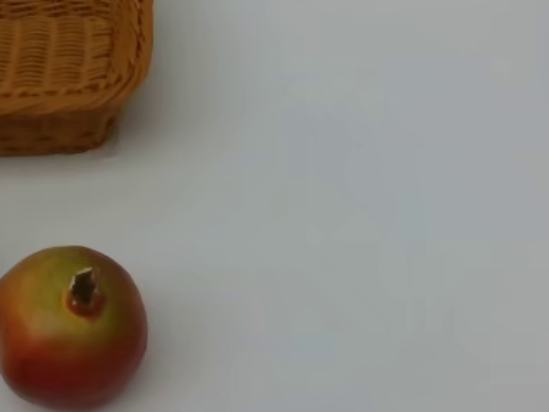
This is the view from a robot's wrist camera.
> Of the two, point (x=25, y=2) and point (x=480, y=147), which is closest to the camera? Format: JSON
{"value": "point (x=480, y=147)"}
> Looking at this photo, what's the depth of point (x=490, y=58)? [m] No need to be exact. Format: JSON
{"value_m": 0.60}
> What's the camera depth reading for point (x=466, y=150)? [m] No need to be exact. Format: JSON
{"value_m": 0.54}
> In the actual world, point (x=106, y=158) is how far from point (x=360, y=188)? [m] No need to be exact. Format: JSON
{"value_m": 0.16}
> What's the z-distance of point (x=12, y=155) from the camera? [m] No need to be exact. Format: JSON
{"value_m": 0.53}
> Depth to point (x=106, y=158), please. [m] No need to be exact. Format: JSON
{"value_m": 0.53}
